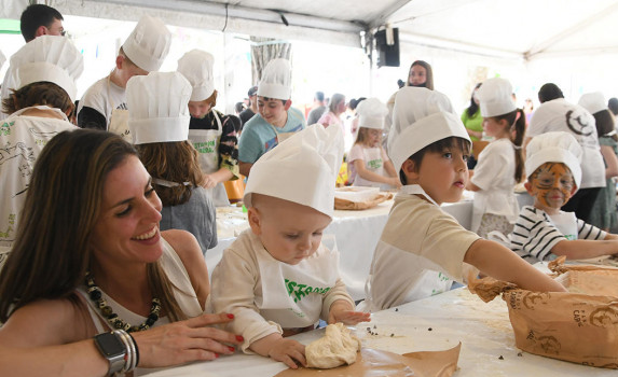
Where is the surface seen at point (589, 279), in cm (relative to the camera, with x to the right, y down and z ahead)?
(94, 30, 172)

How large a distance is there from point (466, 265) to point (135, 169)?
39.9 inches

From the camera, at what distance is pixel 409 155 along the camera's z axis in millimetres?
2019

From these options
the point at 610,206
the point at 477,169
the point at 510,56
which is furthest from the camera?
the point at 510,56

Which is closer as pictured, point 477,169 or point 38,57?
point 38,57

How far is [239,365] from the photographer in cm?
127

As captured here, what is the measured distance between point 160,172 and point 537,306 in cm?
173

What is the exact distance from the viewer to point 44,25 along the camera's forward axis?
3517 mm

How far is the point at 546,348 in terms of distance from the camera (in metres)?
1.30

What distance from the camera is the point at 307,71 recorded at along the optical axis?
12.2 meters

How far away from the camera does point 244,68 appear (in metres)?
10.1

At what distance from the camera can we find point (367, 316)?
1.47m

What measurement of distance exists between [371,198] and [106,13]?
10.4ft

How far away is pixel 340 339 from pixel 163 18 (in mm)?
4998

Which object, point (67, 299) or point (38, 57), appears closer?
point (67, 299)

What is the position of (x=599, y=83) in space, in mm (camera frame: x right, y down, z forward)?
(7570, -2742, 13538)

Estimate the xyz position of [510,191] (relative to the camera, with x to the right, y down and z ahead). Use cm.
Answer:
(152, 2, 391)

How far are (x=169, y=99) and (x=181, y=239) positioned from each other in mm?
1047

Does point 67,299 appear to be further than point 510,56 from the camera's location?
No

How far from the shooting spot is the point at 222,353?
1330mm

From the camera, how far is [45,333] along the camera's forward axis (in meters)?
1.19

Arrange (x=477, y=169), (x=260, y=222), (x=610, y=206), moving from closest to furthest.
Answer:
1. (x=260, y=222)
2. (x=477, y=169)
3. (x=610, y=206)

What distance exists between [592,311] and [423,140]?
93 cm
